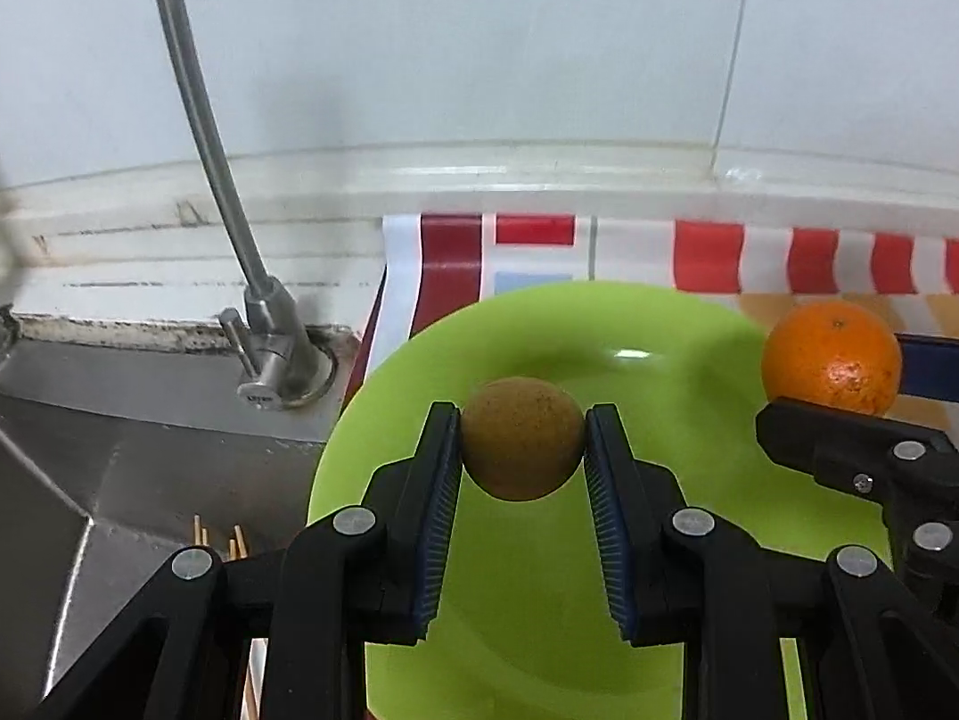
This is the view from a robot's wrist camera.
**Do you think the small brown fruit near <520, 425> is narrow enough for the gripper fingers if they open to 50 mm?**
yes

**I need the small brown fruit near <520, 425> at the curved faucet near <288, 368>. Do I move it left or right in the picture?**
left

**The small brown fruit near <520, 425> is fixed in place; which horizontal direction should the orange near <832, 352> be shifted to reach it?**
left

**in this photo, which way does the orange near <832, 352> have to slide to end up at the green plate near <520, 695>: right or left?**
left

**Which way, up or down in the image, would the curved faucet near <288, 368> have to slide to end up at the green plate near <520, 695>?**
down

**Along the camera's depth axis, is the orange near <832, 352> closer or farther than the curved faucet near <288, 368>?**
closer

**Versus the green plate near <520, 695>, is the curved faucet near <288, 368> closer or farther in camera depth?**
farther

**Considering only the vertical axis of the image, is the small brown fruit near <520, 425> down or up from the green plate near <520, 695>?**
up

